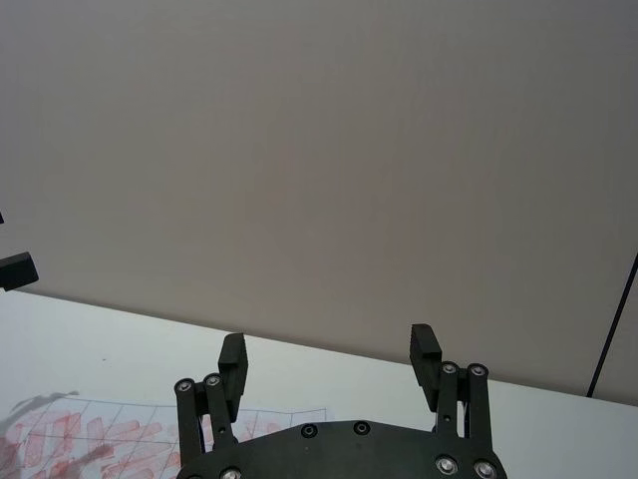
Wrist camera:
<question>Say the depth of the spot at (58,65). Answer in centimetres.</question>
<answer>40.5 cm</answer>
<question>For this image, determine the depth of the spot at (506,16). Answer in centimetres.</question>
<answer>28.2 cm</answer>
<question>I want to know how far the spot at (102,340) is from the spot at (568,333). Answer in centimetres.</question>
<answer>48.1 cm</answer>
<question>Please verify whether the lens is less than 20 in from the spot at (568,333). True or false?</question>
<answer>True</answer>
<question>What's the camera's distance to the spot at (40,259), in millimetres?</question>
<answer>532 mm</answer>
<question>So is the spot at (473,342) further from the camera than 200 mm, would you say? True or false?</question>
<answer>True</answer>
